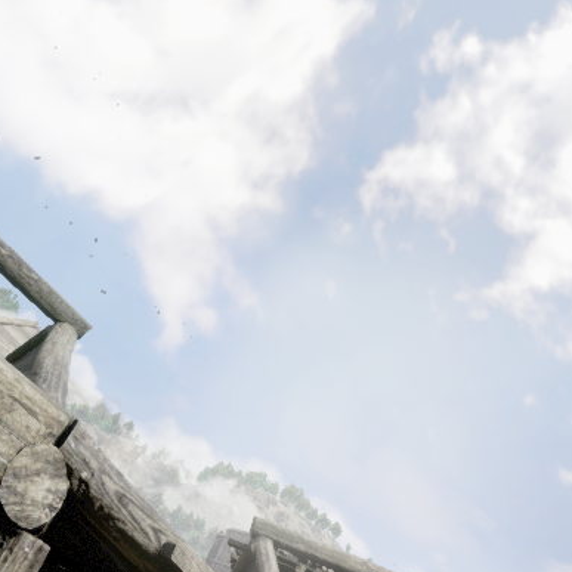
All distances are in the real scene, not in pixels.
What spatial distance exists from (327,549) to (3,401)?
9969mm

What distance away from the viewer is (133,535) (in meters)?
4.47

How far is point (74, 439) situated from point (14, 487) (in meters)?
0.57

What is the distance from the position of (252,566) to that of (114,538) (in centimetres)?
822

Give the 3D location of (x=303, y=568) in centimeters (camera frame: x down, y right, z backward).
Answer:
(613, 36, -1101)

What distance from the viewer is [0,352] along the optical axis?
24.5 metres

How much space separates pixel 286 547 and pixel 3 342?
1990cm

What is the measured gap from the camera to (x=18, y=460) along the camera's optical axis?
3899mm

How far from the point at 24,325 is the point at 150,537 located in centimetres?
2461

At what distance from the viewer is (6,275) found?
862cm

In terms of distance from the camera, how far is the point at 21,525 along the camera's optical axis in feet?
12.4

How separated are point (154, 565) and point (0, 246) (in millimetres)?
6577

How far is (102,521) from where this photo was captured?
4356 mm

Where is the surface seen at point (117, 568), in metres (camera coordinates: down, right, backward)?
(3.22, -1.96, -5.72)

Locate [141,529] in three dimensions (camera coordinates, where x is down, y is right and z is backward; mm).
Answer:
(2202, -1340, -4510)

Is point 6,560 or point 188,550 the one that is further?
point 188,550

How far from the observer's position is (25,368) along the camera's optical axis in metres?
7.68

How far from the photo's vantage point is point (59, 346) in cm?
719

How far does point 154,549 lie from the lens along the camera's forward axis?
457 cm
